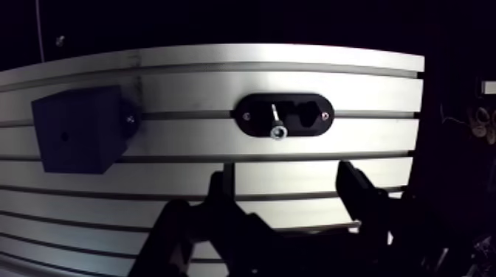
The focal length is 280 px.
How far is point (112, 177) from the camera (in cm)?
32.1
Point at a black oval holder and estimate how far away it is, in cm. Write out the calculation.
Position in the image: (294, 130)
Endpoints: (231, 115), (334, 115)
Size in pixels = 334 - 231 = 103 px
Actual size ~ 10.9 cm
Depth = focal length * actual size / size in pixels = 280 * 10.9 / 103 = 29.6 cm
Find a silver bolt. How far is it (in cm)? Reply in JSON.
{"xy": [278, 132], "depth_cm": 25.1}
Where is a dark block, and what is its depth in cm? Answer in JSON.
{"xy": [78, 138], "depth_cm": 23.2}
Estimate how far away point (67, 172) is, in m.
0.24
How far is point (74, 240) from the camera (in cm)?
35.4
